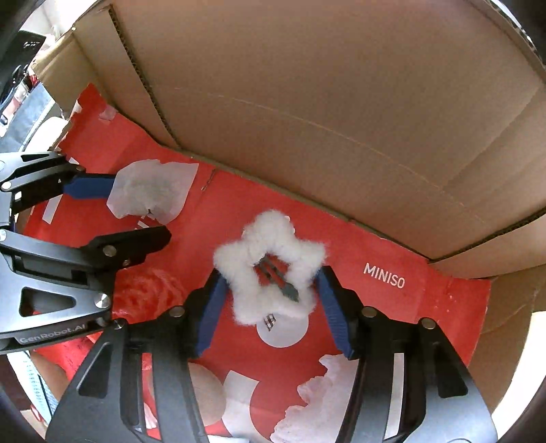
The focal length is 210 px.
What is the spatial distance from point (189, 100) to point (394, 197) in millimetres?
112

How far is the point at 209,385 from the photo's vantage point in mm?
93

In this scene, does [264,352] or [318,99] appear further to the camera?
[264,352]

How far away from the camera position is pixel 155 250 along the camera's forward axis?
11.5 cm

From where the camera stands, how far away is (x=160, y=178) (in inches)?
5.32

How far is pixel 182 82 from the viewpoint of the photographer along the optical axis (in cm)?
7.8

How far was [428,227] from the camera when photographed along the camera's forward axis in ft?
0.303

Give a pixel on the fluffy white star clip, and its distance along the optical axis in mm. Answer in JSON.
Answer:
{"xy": [269, 269], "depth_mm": 119}

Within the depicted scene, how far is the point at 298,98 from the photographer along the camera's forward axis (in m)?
0.065

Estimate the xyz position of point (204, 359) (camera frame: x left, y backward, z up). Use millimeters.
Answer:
(43, -109, -92)

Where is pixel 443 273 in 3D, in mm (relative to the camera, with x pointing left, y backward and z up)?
(-135, -120, -44)

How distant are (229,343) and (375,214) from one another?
118 millimetres

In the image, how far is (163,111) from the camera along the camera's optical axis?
0.109 meters

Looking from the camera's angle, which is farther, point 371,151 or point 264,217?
point 264,217

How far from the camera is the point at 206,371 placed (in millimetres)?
98

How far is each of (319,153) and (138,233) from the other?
10.7 centimetres

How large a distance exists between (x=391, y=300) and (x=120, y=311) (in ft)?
0.527

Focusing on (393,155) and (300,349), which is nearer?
(393,155)
